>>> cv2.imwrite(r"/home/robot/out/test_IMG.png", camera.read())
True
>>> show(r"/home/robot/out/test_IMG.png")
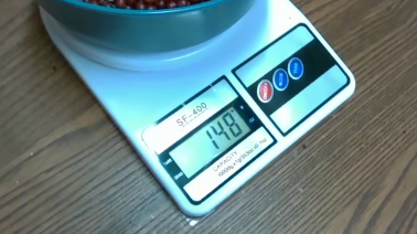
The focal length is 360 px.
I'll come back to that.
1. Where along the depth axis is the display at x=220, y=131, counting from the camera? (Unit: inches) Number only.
8.9
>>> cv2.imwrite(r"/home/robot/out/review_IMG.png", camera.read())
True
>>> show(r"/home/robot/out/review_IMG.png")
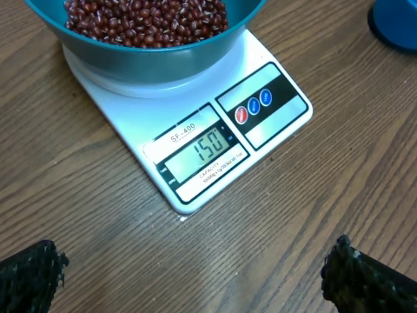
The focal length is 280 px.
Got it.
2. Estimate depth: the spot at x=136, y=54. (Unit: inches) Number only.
5.9
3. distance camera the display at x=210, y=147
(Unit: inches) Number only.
8.9
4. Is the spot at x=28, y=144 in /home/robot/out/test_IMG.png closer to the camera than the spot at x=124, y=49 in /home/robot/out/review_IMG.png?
no
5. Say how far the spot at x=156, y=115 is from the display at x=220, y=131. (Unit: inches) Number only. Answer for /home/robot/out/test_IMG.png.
1.6
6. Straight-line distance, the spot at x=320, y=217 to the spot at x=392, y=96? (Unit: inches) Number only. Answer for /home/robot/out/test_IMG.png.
4.4
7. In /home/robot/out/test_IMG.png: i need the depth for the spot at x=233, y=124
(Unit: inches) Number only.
9.0
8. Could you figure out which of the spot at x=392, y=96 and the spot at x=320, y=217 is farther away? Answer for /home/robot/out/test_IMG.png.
spot at x=392, y=96
